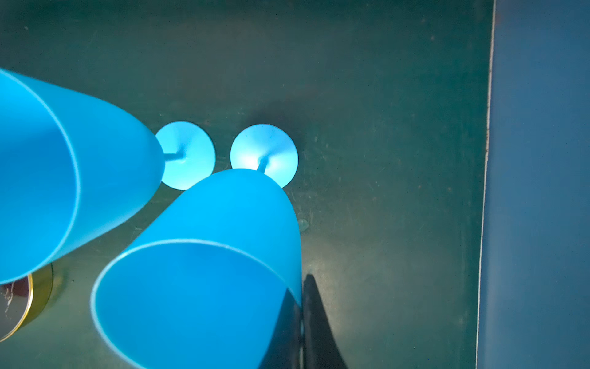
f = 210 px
Guess how far the point at (466, 82) is from the lens. Answer: 24.9 centimeters
Estimate depth: the point at (344, 201). Answer: 25.8 centimeters
How far away from the viewer does the point at (460, 110) sit? Answer: 25.2 centimeters
Where along the depth axis is the point at (124, 16), counting from the camera? Answer: 23.0 centimeters
